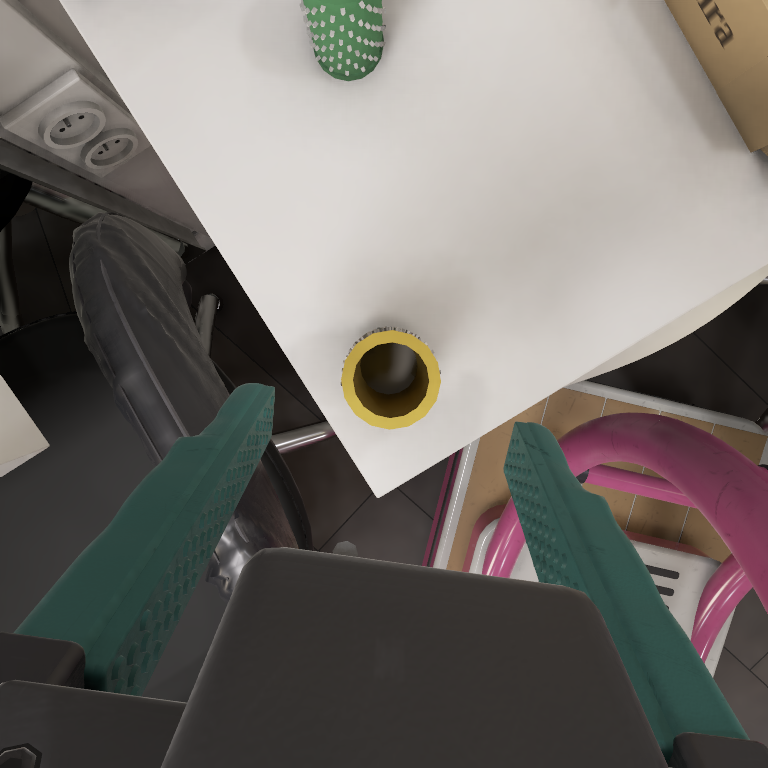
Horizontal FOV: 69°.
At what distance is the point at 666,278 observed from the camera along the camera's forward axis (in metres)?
0.248

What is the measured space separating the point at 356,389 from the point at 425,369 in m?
0.026

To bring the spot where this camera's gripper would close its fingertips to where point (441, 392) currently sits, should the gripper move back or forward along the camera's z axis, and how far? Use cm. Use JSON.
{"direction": "forward", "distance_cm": 8.5}

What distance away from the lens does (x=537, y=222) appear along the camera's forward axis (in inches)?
9.65

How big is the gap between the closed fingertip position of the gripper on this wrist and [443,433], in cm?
9.1

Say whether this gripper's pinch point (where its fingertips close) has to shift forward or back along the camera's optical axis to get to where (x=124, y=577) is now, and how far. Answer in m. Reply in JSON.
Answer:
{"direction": "back", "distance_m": 0.083}

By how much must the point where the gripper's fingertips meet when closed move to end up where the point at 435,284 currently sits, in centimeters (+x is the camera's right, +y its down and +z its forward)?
(2.1, -5.7, 8.0)

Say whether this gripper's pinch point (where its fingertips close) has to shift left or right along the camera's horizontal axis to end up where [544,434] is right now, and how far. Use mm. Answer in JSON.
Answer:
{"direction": "right", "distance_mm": 43}

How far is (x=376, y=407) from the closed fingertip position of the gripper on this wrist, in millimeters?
41

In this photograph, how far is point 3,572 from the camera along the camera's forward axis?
605 millimetres

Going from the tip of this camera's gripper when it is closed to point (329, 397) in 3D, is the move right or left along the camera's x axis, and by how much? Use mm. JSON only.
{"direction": "left", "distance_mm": 27}

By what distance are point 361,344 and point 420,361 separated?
4.1 cm

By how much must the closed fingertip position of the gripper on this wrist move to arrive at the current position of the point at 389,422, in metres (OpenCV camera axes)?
(0.000, 0.000, 0.024)

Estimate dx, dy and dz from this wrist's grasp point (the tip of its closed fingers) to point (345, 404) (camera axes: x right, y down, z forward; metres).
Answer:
(-0.020, -0.004, 0.086)

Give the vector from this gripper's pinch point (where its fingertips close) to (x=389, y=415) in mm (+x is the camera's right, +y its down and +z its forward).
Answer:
(0, -2, 29)

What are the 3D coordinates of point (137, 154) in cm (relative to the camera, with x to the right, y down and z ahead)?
(-25.8, -24.0, 58.6)

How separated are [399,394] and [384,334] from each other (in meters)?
0.062

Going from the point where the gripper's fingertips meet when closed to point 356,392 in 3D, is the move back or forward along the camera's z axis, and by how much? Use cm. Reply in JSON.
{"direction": "forward", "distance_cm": 2.8}

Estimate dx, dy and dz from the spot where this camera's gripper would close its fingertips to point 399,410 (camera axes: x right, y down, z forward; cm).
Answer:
(0.3, -0.4, 3.6)

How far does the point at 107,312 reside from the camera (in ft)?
1.214
